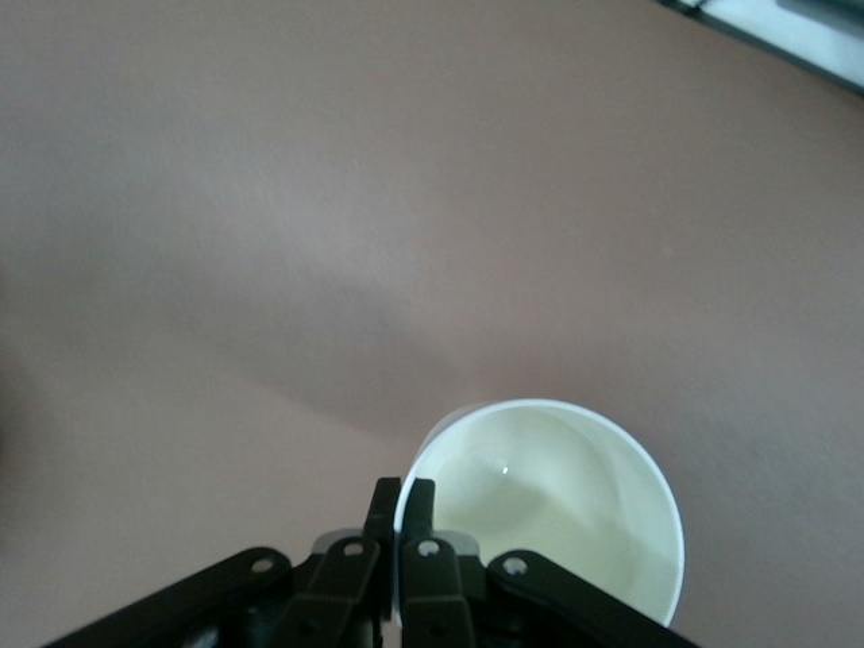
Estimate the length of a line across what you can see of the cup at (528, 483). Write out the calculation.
True size ≈ 7.7 cm
Edge pixels: (421, 447), (682, 536)
Apparent size = √((682 − 421)² + (536 − 447)²) = 276 px
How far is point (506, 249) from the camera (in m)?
0.28
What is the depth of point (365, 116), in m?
0.29
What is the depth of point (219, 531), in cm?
30.1
